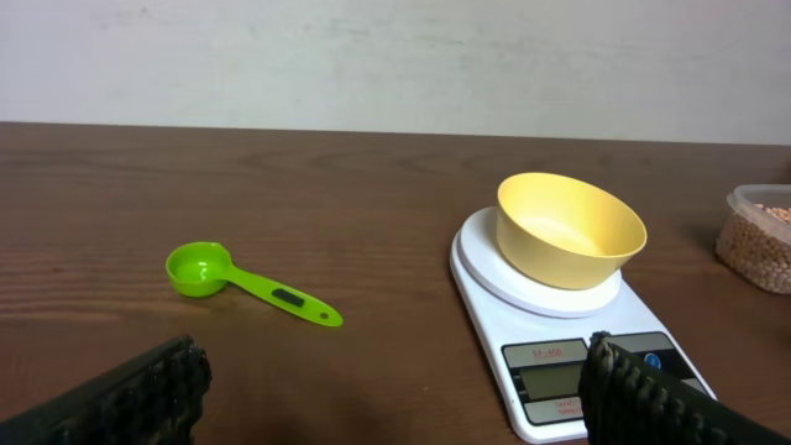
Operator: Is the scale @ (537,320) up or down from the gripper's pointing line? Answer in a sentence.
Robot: The gripper should go down.
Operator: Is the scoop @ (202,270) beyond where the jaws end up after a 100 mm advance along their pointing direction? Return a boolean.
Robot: true
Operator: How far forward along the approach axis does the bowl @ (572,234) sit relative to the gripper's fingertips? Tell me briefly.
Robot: Estimated 256 mm.
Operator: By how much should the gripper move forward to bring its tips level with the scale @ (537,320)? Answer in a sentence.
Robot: It's 168 mm.
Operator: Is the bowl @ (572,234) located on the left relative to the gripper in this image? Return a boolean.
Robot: false
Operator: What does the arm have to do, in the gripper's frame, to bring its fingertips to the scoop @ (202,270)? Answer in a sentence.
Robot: You'd move 157 mm to the left, 103 mm down and 200 mm forward.
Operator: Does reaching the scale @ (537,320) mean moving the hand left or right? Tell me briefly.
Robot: Easy: right.
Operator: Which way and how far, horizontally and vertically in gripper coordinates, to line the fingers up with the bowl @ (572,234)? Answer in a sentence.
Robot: The alignment correction needed for the bowl @ (572,234) in the end effector's frame is 160 mm to the right and 100 mm down.
